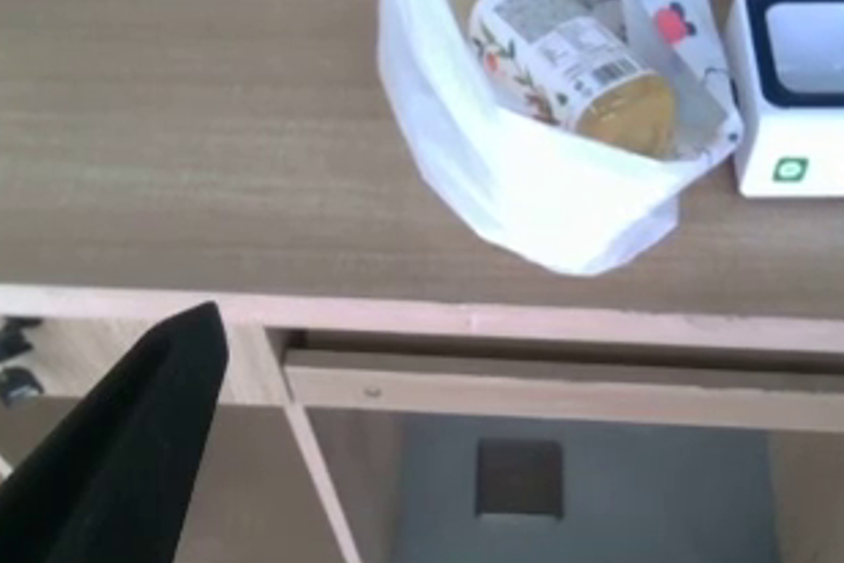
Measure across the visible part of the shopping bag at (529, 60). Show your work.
Real size ≈ 19.3 cm
Endpoints: (381, 78), (720, 38)
Apparent size = √((720 - 381)² + (78 - 38)²) = 341 px
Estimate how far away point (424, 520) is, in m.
1.180
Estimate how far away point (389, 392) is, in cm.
59.2
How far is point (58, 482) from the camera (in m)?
0.094
